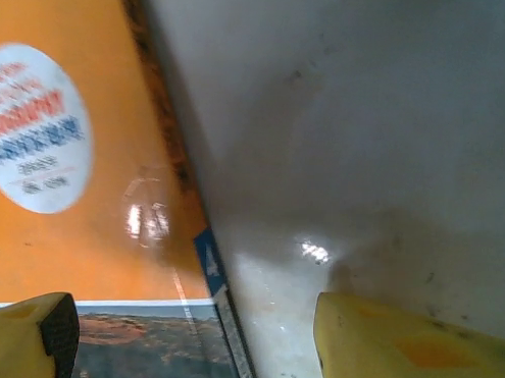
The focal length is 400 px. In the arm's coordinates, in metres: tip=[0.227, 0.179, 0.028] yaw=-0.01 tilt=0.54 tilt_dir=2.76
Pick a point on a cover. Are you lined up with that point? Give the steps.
Cover: at (71, 167)
Going straight down, the gripper lands at: (216, 288)
Error right in the picture ≈ -0.042 m
Error up in the picture ≈ 0.028 m
Picture right, in the arm's axes = (cos(yaw), sin(yaw)) = (cos(-0.01), sin(-0.01)) = (1.000, -0.010)
Picture up, in the arm's axes = (-sin(yaw), cos(yaw)) = (0.010, 1.000)
Move = error right × picture right + error up × picture up = -0.042 × (1.000, -0.010) + 0.028 × (0.010, 1.000) = (-0.042, 0.028) m
Goal = tip + move = (0.227, 0.179) + (-0.042, 0.028) = (0.185, 0.207) m
Length of the move = √((-0.042)² + 0.028²) = 0.050 m
Lined up (within 0.02 m)? 0.050 ≥ 0.02, so no
